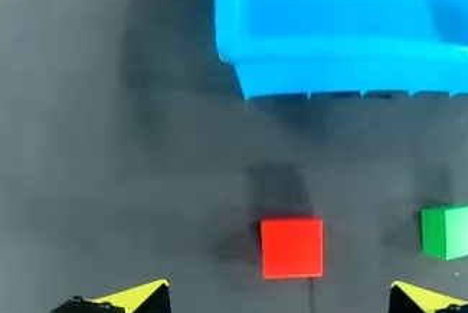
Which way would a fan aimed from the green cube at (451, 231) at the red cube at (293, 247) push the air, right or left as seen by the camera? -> left
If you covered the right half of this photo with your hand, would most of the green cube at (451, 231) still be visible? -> no
